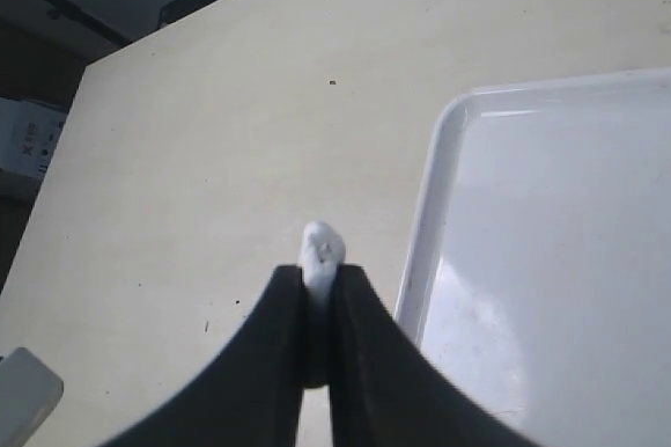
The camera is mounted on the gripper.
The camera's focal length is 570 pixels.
The tray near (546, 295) lies ahead of the gripper tips, along the gripper axis, by 6 in.
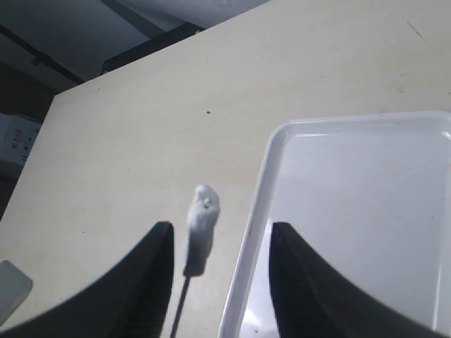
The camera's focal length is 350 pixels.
The tray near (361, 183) lies ahead of the gripper tips, along the gripper axis, by 7 in.
